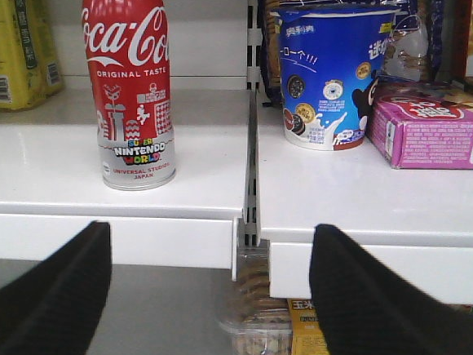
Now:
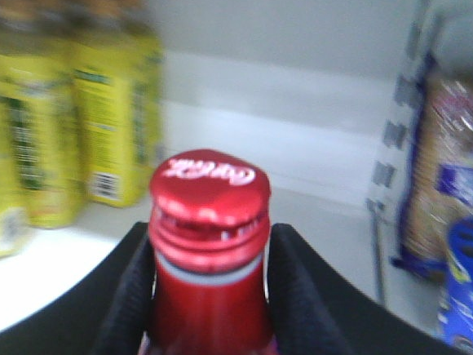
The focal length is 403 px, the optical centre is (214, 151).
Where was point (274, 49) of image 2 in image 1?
out of view
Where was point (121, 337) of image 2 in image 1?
on the gripper
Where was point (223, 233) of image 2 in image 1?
out of view
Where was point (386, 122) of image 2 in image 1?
[244, 4]
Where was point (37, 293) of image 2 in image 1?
out of view
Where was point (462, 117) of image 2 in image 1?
out of view
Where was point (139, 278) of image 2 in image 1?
on the gripper
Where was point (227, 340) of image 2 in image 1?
out of view
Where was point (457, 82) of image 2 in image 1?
out of view
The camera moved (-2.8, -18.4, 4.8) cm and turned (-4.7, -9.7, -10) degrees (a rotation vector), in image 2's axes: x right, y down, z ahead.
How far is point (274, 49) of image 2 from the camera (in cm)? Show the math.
Same point in image 1: out of view, so can't triangulate
Depth ~ 45.3 cm
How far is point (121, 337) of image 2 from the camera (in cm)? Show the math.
Same point in image 1: it moves with the camera, so can't triangulate
Depth ~ 7.5 cm
